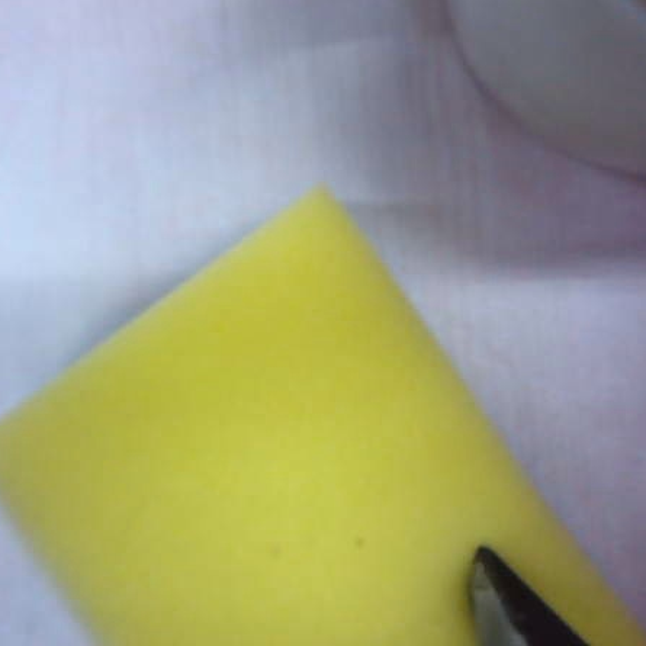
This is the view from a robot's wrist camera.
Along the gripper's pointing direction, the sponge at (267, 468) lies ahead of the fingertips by 0.008 metres.
